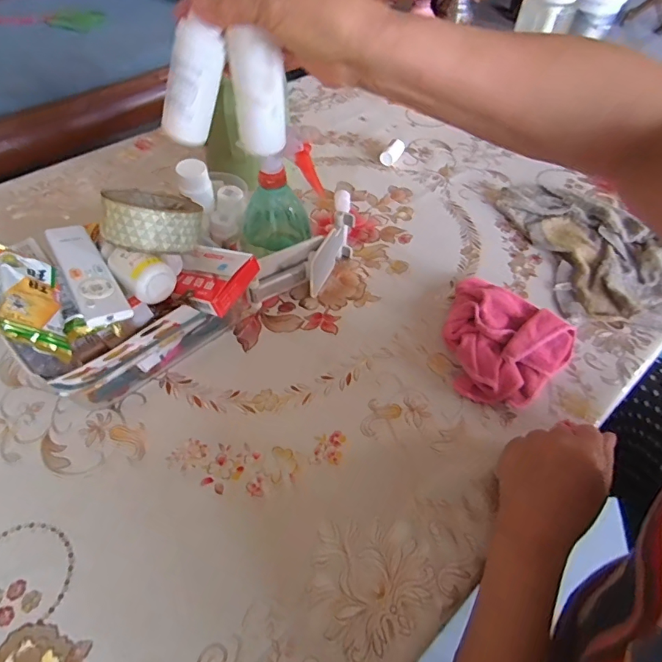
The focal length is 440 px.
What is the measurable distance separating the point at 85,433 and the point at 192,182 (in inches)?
11.83

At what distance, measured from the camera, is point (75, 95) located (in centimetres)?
119.0

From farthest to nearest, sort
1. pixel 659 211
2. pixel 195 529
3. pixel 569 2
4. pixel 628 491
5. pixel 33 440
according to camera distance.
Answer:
1. pixel 569 2
2. pixel 628 491
3. pixel 33 440
4. pixel 195 529
5. pixel 659 211

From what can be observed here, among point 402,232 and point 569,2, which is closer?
point 402,232

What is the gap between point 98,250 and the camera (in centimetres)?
41.6

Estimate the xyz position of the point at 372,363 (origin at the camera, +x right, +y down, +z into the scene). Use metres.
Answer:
(0.046, 0.036, 0.491)

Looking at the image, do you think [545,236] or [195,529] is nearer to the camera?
[195,529]

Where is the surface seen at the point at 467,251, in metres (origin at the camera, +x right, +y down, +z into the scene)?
(0.187, -0.109, 0.610)

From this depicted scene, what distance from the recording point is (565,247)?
597 millimetres

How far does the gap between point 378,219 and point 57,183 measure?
48.5 centimetres

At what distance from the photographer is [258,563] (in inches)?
14.52

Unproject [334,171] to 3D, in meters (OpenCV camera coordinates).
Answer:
(0.005, -0.257, 0.717)

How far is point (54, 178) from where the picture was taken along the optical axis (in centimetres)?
67.7

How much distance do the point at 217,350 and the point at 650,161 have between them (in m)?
0.414

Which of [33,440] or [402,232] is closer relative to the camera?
[33,440]

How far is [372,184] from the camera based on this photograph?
69.8 cm

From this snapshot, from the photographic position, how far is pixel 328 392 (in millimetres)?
468

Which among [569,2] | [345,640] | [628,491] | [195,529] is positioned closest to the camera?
[345,640]

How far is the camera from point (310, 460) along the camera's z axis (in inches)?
16.67

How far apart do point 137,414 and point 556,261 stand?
0.548 m

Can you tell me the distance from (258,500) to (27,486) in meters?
0.208

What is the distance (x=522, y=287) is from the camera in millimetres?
571

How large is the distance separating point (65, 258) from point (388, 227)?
406 mm
